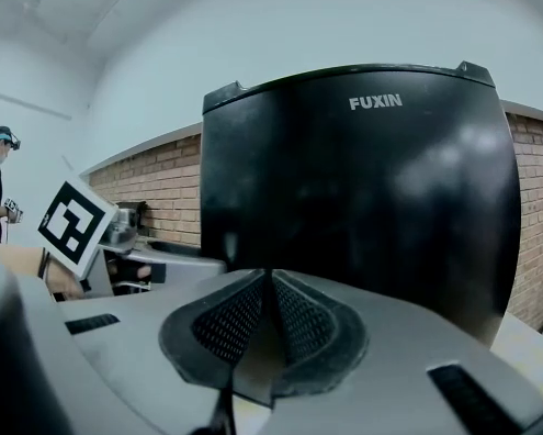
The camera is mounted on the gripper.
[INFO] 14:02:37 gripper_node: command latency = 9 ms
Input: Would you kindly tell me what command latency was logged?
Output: 9 ms
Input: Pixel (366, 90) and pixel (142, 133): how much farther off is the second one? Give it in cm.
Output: 62.2 cm
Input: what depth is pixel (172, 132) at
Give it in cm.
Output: 66.9 cm
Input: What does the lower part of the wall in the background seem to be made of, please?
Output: It seems to be made of tan brick.
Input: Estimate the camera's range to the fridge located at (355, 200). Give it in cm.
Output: 14.2 cm
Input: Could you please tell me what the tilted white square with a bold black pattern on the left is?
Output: It looks like a printed fiducial marker, the kind used for visual tracking.
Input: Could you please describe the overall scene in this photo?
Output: A gripper with dark, textured finger pads points toward a glossy black appliance marked FUXIN, which stands in front of a low brick-patterned wall with a plain pale wall above. On the left, a hand is near another device carrying a square black-and-white marker, and part of a person wearing headgear is visible at the edge.
